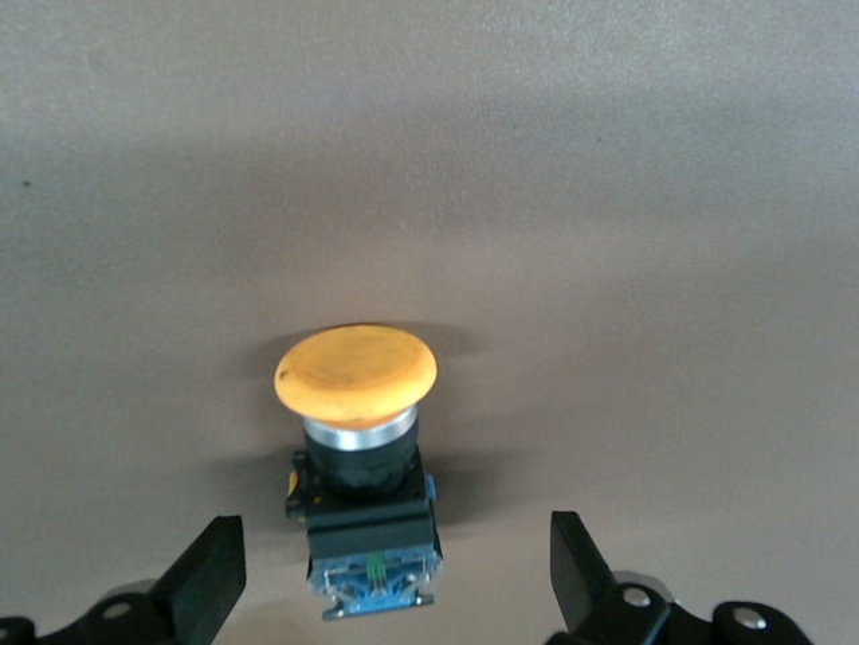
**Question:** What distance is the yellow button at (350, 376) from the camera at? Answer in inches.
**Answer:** ~5 in

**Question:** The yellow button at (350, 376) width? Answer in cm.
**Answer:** ~4 cm

